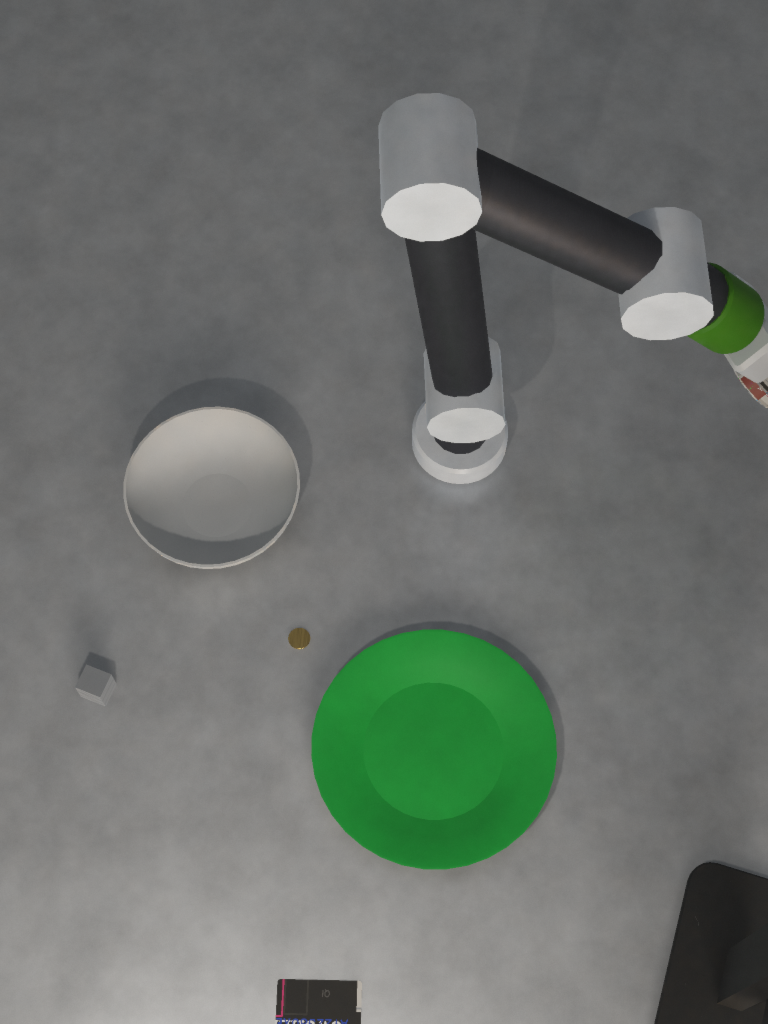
The block at (x=95, y=685) lies at roughly one hundred sixty-three centimetres from the camera.
Point (x=438, y=100) appears at a camera distance of one hundred twenty-seven centimetres.
Looking through the camera, the bowl at (x=211, y=487) is about one hundred seventy-six centimetres away.
